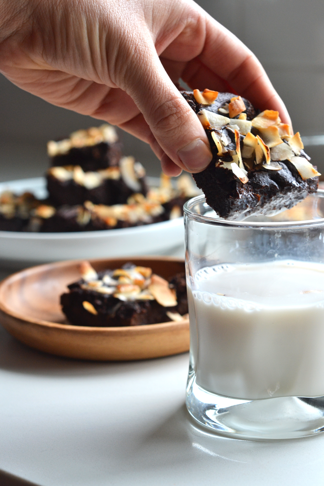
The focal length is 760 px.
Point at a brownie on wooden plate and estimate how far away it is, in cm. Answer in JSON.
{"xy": [123, 297], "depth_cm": 39.9}
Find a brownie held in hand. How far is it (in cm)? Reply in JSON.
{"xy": [249, 158], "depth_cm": 31.6}
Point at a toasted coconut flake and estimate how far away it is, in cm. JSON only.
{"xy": [238, 149], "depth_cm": 31.1}
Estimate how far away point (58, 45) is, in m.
0.341
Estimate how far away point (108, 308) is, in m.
0.395
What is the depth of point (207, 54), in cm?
40.6
